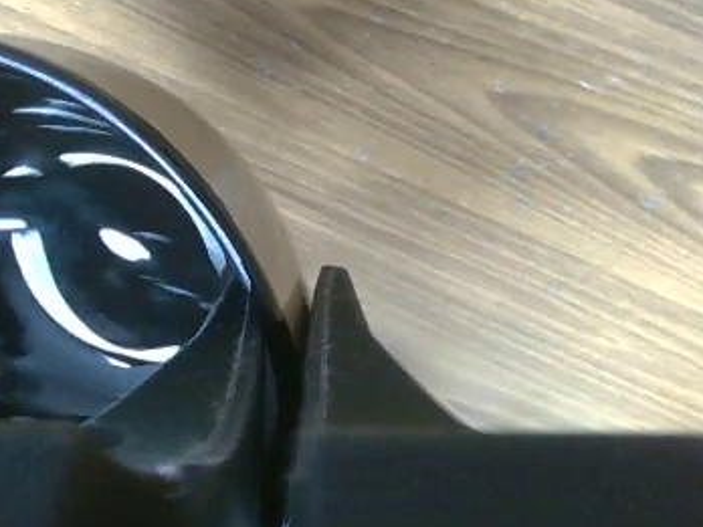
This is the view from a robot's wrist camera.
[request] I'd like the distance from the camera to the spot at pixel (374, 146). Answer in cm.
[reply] About 20.2 centimetres.
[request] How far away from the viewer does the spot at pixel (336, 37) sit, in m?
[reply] The spot at pixel (336, 37) sits about 0.173 metres away.
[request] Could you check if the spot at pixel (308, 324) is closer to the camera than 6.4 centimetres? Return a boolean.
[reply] false
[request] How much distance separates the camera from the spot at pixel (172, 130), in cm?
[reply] Somewhere near 11.8 centimetres.
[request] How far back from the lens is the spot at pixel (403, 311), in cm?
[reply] The spot at pixel (403, 311) sits about 27.3 centimetres away.
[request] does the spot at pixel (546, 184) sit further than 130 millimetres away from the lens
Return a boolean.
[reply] true
